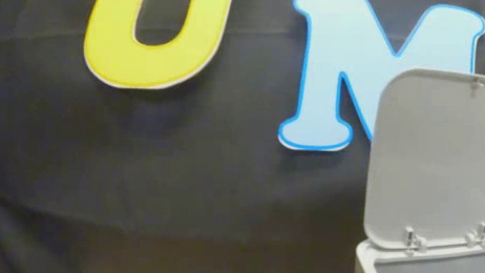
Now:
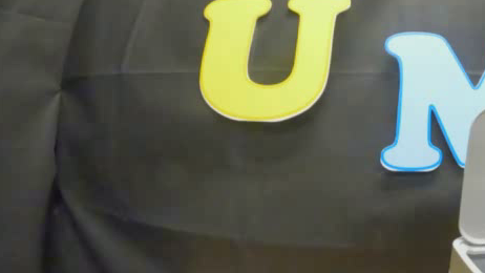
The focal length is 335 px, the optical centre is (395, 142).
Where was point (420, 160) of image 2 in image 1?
[326, 137]
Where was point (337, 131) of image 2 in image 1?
[232, 102]
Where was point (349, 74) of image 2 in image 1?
[249, 33]
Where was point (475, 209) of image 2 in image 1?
[385, 202]
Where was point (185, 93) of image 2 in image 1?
[75, 59]
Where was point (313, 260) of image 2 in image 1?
[206, 254]
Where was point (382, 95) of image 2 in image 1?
[286, 58]
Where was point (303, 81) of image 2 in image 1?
[194, 40]
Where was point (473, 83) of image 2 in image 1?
[394, 49]
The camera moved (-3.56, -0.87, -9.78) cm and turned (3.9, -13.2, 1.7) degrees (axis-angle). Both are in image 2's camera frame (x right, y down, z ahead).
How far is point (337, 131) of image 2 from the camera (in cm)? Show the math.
Match in image 1: (232, 102)
Lens distortion: too large to triangulate
Estimated depth ≈ 63.4 cm
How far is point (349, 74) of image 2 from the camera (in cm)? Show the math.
Match in image 1: (249, 33)
Lens distortion: too large to triangulate
Estimated depth ≈ 63.9 cm
